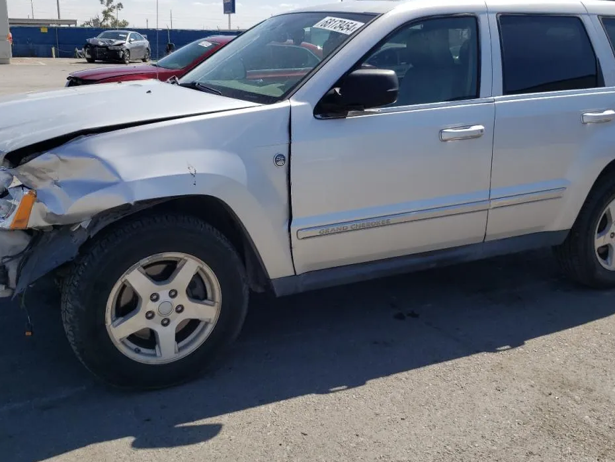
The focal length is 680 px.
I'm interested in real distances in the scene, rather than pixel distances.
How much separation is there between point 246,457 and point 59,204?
4.35ft

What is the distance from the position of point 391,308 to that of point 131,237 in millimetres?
1912

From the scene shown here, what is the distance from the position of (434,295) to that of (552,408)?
57.6 inches

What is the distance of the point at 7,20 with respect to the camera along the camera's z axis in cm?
3200

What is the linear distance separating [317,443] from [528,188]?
2125 mm

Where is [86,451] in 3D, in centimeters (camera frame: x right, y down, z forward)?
(-92, 92, 289)

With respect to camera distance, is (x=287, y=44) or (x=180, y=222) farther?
(x=287, y=44)

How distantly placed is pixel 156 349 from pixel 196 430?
487 mm

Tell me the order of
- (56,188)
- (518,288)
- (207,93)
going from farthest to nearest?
(518,288)
(207,93)
(56,188)

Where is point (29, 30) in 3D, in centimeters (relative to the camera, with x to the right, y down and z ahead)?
(-1725, -1242, 4250)

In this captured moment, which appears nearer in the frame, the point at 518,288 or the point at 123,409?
the point at 123,409

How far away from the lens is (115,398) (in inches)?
129

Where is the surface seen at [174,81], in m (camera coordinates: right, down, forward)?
(-0.88, -0.98, 4.50)

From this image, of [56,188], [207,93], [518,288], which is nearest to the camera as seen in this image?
[56,188]

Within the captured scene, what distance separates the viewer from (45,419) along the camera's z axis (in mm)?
3096

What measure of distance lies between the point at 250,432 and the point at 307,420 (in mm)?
269

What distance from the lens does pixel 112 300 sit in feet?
10.4

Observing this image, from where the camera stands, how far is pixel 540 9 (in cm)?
427

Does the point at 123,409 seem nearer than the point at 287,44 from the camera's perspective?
Yes

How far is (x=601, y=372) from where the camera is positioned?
3613mm

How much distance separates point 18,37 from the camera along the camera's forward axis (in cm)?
4228

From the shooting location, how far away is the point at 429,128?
3.73 m

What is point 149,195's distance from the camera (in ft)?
10.0
